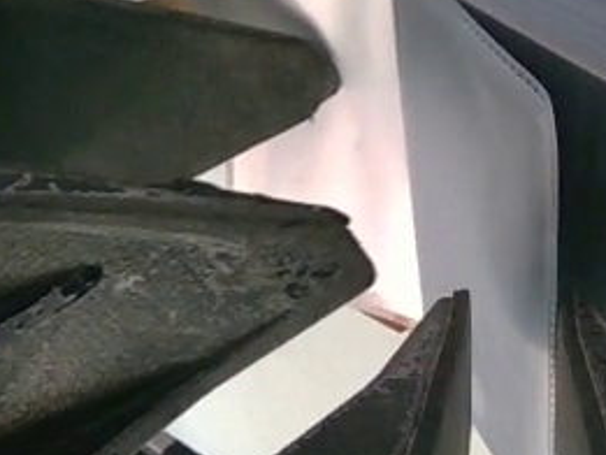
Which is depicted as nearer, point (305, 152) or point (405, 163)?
point (405, 163)

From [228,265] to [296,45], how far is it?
72mm

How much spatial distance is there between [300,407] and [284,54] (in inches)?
5.80

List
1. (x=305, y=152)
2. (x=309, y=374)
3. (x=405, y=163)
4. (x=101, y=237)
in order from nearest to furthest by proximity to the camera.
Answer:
(x=101, y=237)
(x=405, y=163)
(x=305, y=152)
(x=309, y=374)

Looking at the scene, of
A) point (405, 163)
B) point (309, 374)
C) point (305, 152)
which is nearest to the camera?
point (405, 163)

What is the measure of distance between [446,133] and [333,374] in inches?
5.51

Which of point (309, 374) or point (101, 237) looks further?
point (309, 374)

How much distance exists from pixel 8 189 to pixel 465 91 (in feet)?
0.206

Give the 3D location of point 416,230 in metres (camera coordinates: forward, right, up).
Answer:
(0.187, 0.021, -0.001)

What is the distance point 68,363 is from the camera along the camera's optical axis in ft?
0.467

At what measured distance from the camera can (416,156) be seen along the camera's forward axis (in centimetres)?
17.7

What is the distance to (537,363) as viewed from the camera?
0.149 meters

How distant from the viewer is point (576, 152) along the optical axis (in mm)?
129

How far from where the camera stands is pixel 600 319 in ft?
0.415

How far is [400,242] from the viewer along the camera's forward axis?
21.0 cm

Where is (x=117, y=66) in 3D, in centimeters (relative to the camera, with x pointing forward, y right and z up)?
(19.8, -3.3, 3.0)

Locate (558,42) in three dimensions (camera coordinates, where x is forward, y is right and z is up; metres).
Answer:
(0.127, 0.033, 0.024)

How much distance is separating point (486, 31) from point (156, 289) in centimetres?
5.7

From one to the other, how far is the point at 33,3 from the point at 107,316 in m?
0.076

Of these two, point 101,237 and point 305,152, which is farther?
point 305,152

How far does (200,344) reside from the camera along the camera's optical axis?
5.66 inches

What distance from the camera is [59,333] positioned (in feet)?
0.459

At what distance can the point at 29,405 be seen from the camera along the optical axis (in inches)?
5.71
